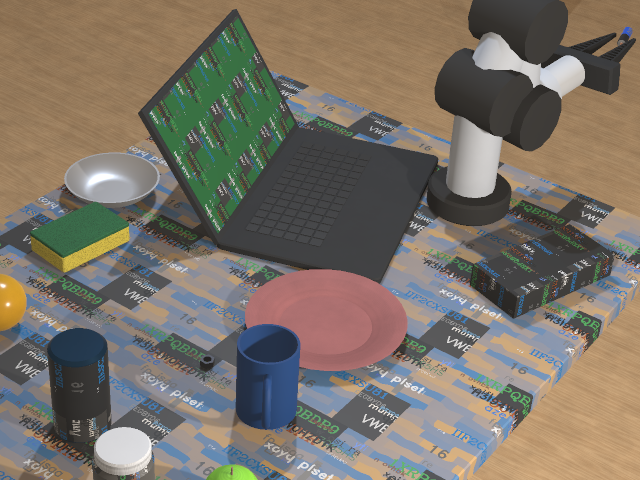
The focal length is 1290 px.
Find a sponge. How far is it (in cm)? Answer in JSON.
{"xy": [79, 236], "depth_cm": 175.4}
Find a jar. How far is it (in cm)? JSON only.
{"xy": [123, 456], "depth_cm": 128.8}
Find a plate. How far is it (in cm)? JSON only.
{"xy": [332, 317], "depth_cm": 168.2}
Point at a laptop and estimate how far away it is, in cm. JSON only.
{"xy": [278, 166], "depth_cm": 196.6}
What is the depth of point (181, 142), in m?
1.77
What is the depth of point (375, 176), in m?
1.96
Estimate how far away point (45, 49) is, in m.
3.81
